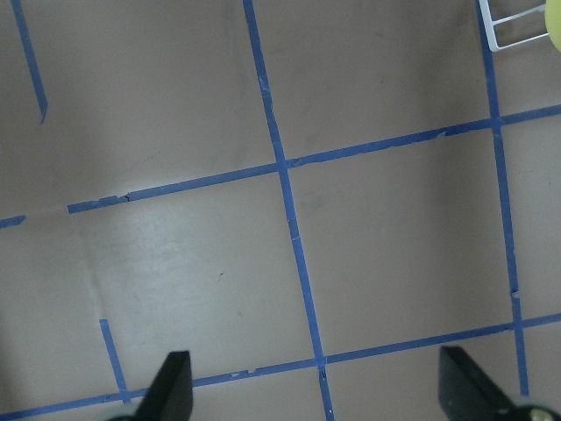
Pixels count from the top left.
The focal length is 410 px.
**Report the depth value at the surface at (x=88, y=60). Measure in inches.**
17.4 in.

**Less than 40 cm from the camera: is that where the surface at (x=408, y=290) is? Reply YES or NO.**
NO.

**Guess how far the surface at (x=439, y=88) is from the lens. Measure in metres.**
0.439 m.

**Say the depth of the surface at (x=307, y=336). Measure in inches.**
19.2 in.

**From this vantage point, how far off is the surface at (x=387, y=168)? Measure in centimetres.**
45.4 cm.

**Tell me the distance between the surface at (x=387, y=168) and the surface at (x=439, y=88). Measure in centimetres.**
10.2 cm.

